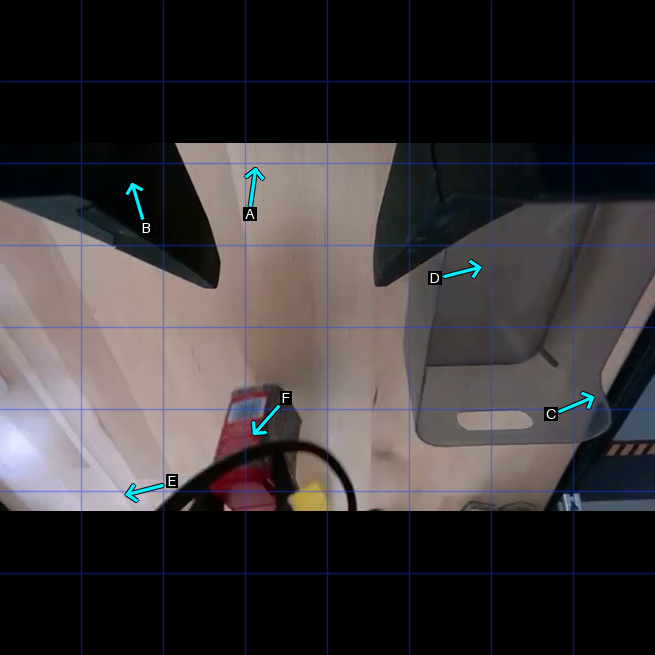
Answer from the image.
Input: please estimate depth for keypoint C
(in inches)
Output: 9.2 inches
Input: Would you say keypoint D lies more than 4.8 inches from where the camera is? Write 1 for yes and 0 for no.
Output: 1
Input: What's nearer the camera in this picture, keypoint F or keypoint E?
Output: keypoint F
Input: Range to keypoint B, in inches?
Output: 2.6 inches
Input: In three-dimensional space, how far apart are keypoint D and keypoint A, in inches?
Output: 7.0 inches
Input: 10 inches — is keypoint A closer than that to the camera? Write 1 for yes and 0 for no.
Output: 1
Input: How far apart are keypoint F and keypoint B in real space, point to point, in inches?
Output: 7.6 inches
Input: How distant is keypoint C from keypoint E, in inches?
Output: 20.1 inches
